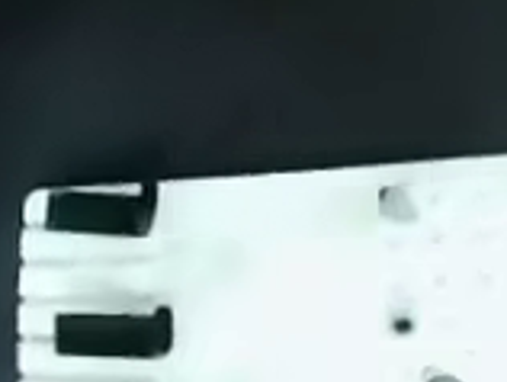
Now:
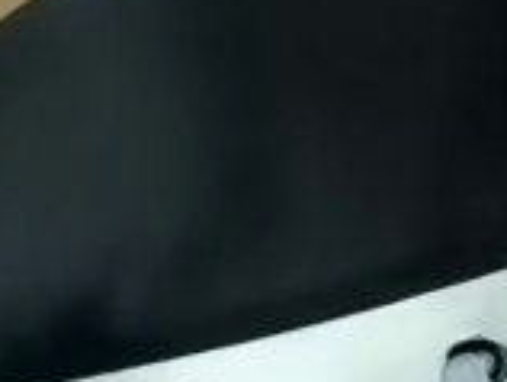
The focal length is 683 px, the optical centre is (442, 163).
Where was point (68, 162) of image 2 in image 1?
[153, 52]
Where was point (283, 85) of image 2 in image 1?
[307, 48]
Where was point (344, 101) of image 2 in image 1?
[340, 66]
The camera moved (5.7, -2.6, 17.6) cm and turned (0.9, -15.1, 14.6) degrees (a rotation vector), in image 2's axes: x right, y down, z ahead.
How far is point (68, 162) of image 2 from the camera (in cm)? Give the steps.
In image 1: (153, 52)
Lens distortion: too large to triangulate
Depth by eye ~ 21.5 cm
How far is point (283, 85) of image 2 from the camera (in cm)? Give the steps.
In image 1: (307, 48)
Lens distortion: small
Corrected for the turn = (307, 48) rotated by (-0.9, 15.1, -14.6) degrees = (464, 76)
Disparity in x = 464 - 283 = 181 px
Pixels from centre = 464 - 442 = 22 px
Depth = (focal length * move right - pixels from centre * move ahead) / disparity = (683 * 5.7 - 22 * 17.6) / 181 = (3893.1 - 387.2) / 181 = 3505.9 / 181 = 19.4 cm
